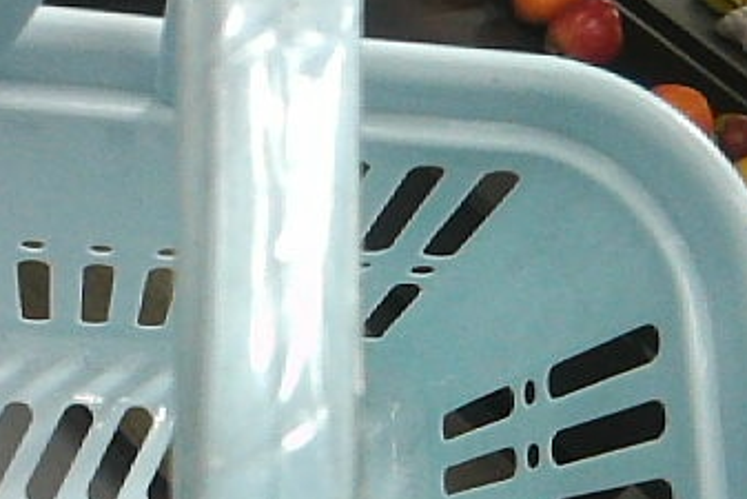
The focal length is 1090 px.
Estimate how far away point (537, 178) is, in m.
0.23
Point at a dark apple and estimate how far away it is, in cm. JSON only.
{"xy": [584, 32], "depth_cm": 138.5}
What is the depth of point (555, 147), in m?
0.22
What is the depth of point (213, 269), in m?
0.09
